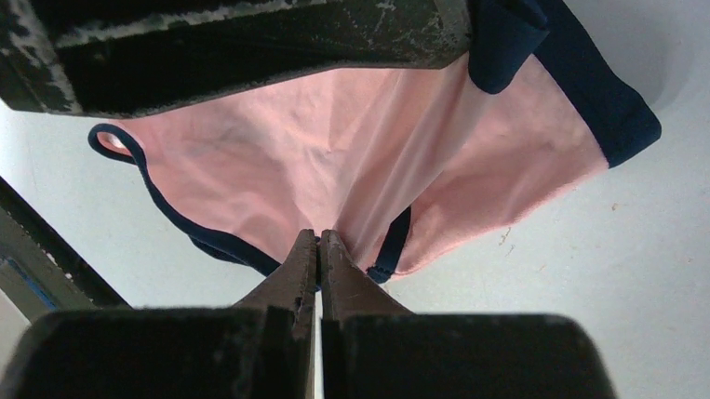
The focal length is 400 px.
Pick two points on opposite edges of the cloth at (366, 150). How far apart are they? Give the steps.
Real size ≈ 20.1 cm
Edges: (182, 230), (597, 52)
Size in pixels = √((597 - 182)² + (230 - 52)²) = 452 px
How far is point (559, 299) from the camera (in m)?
0.159
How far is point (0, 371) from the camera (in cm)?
53.5
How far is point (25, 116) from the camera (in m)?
0.319
